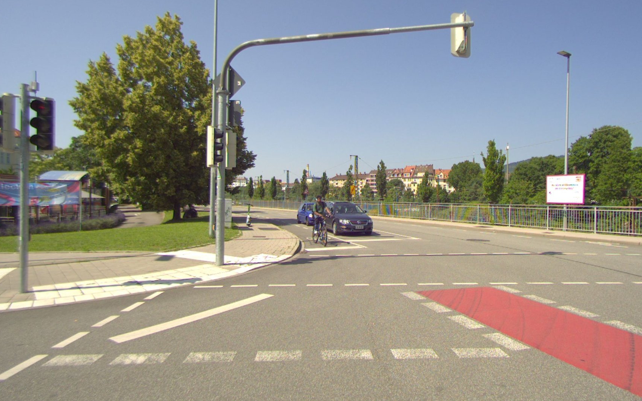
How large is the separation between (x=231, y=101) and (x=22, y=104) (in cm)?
404

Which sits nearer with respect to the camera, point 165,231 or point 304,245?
point 304,245

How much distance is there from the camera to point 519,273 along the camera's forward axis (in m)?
7.50

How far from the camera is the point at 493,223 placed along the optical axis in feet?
72.3

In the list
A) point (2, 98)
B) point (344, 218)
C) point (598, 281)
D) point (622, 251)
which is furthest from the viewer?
point (344, 218)

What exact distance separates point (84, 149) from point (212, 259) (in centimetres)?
4421

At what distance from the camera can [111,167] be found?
23567 millimetres

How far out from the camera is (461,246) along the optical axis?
11754 mm

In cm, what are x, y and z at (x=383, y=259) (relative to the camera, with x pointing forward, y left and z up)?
(945, -161, -145)

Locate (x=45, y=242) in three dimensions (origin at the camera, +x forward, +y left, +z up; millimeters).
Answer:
(10694, 7639, -1109)

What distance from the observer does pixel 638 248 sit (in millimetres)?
11433

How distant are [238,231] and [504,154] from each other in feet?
62.5

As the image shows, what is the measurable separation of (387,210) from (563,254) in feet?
88.5

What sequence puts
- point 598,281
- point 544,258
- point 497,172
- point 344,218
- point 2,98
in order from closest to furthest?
point 2,98 < point 598,281 < point 544,258 < point 344,218 < point 497,172

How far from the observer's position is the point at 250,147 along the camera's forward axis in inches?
1059

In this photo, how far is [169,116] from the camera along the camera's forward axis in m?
21.5

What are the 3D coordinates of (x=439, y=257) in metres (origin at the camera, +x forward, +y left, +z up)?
(9.58, -3.10, -1.43)

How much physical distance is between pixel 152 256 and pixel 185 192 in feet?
43.9

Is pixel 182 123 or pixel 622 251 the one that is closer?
pixel 622 251

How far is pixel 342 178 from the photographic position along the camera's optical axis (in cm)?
4429

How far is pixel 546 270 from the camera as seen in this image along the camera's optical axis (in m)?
7.77

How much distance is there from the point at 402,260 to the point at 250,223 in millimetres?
11719

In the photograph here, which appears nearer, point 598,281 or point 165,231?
point 598,281
